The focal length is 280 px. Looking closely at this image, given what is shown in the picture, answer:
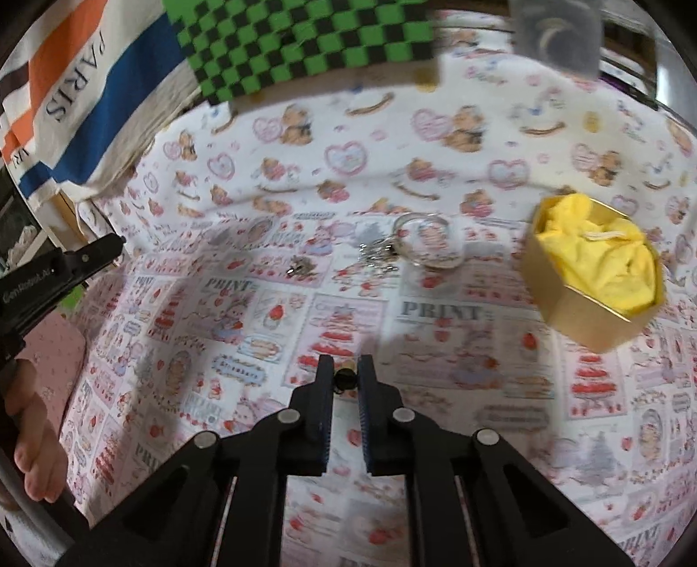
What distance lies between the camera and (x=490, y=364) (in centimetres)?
13.9

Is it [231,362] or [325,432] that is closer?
[325,432]

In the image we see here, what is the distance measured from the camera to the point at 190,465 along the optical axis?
50mm

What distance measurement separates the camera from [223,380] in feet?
0.54

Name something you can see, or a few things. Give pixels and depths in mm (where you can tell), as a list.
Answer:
- clear bangle [430, 245]
- silver chain [378, 254]
- small charm [302, 266]: 222 mm
- gold hexagonal box [588, 299]

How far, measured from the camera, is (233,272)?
236 mm

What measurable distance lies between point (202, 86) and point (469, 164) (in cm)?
21.8

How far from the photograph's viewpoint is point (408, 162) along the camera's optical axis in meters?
0.20

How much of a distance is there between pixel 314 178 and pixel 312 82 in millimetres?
89

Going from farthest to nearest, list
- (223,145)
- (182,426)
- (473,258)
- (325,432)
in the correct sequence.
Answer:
(223,145)
(473,258)
(182,426)
(325,432)

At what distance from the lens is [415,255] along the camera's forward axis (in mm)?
208

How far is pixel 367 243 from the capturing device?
0.23 m

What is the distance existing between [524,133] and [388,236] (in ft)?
0.47

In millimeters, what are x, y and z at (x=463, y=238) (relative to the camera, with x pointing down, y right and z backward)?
(-38, 94, -209)

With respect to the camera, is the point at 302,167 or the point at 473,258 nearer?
the point at 473,258

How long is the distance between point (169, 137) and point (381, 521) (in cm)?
36.8

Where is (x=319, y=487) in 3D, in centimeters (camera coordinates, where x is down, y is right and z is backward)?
(10.6, -1.5, -11.4)

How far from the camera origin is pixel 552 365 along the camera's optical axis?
12.7cm
